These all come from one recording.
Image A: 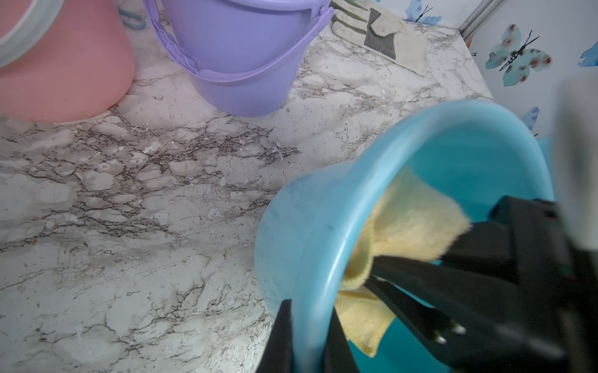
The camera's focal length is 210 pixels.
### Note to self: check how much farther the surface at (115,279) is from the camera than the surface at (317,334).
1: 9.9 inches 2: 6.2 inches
2

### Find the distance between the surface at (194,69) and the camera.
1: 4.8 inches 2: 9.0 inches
2

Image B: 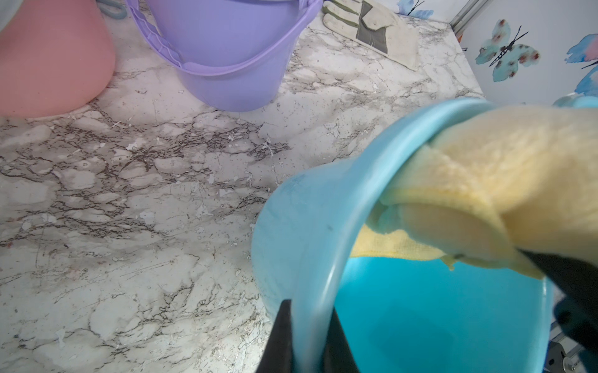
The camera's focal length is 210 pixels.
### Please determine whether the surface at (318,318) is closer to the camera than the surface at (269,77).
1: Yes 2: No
1

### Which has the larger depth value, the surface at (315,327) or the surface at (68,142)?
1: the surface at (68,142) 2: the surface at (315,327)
1

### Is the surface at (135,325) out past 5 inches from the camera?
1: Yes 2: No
1

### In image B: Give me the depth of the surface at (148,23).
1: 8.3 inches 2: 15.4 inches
1

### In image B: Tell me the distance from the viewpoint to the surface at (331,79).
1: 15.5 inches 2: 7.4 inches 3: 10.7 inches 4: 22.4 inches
1

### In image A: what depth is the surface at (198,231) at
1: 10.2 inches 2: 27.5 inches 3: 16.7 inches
1

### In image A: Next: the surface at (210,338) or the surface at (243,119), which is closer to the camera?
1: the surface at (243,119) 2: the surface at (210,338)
2

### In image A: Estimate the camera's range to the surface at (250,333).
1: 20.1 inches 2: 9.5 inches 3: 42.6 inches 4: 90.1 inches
2

